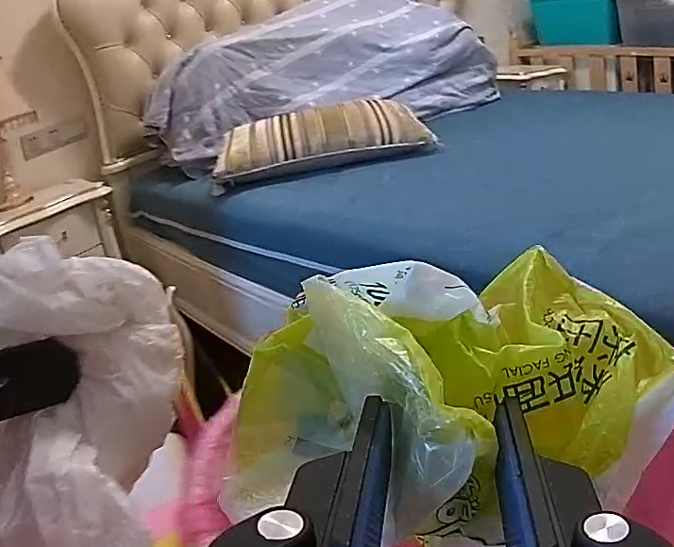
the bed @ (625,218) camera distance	0.79 m
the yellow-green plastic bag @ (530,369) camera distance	0.12 m
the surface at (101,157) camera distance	2.01 m
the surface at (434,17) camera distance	2.01 m
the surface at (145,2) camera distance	1.89 m
